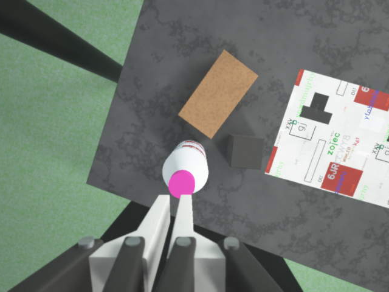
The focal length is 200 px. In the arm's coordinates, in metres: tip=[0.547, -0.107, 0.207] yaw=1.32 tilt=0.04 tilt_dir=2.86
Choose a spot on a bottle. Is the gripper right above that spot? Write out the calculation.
Bottle: at (186, 164)
Going straight down, the gripper lands at: (190, 154)
Error right in the picture ≈ -0.003 m
Error up in the picture ≈ -0.008 m
Picture right, in the arm's axes = (cos(yaw), sin(yaw)) = (cos(1.32), sin(1.32)) = (0.248, 0.969)
Picture up, in the arm's axes = (-sin(yaw), cos(yaw)) = (-0.969, 0.248)
Move = error right * picture right + error up * picture up = -0.003 * (0.248, 0.969) + (-0.008) * (-0.969, 0.248) = (0.007, -0.005) m
Goal = tip + move = (0.547, -0.107) + (0.007, -0.005) = (0.554, -0.112) m
Distance to move = sqrt(0.007^2 + (-0.005)^2) = 0.009 m
Lined up (within 0.02 m)? 0.009 < 0.02, so yes
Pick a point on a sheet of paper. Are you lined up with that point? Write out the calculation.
Sheet of paper: at (355, 140)
Going straight down, the gripper lands at: (190, 154)
Error right in the picture ≈ 0.317 m
Error up in the picture ≈ 0.001 m
Picture right, in the arm's axes = (cos(yaw), sin(yaw)) = (cos(1.32), sin(1.32)) = (0.248, 0.969)
Picture up, in the arm's axes = (-sin(yaw), cos(yaw)) = (-0.969, 0.248)
Move = error right * picture right + error up * picture up = 0.317 * (0.248, 0.969) + 0.001 * (-0.969, 0.248) = (0.078, 0.307) m
Goal = tip + move = (0.547, -0.107) + (0.078, 0.307) = (0.625, 0.200) m
Distance to move = sqrt(0.078^2 + 0.307^2) = 0.317 m
Lined up (within 0.02 m)? 0.317 >= 0.02, so no
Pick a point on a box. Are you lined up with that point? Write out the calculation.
Box: at (217, 94)
Going straight down, the gripper lands at: (190, 154)
Error right in the picture ≈ 0.046 m
Error up in the picture ≈ 0.089 m
Picture right, in the arm's axes = (cos(yaw), sin(yaw)) = (cos(1.32), sin(1.32)) = (0.248, 0.969)
Picture up, in the arm's axes = (-sin(yaw), cos(yaw)) = (-0.969, 0.248)
Move = error right * picture right + error up * picture up = 0.046 * (0.248, 0.969) + 0.089 * (-0.969, 0.248) = (-0.075, 0.067) m
Goal = tip + move = (0.547, -0.107) + (-0.075, 0.067) = (0.472, -0.040) m
Distance to move = sqrt((-0.075)^2 + 0.067^2) = 0.101 m
Lined up (within 0.02 m)? 0.101 >= 0.02, so no
